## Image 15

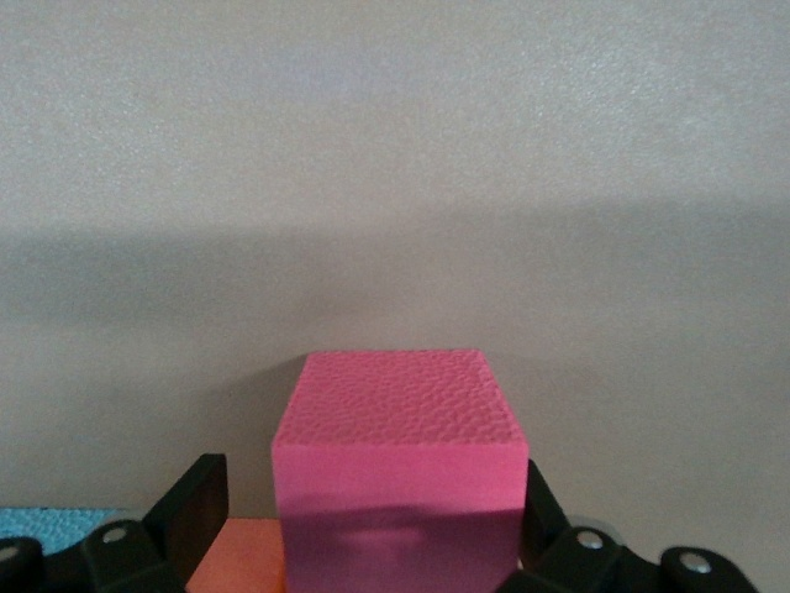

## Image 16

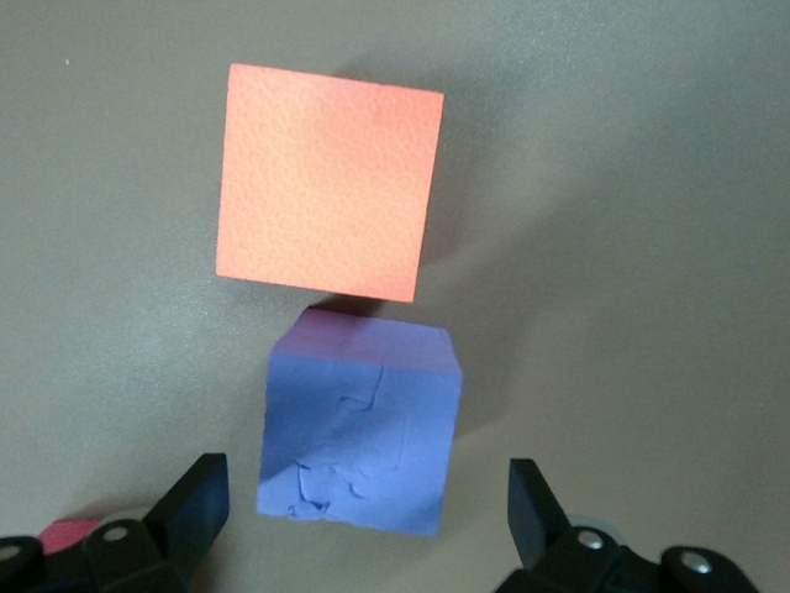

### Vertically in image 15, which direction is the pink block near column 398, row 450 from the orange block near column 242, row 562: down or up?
Up

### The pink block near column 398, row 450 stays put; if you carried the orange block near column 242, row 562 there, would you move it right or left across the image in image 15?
Right

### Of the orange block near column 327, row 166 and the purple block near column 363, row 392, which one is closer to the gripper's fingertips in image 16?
The purple block

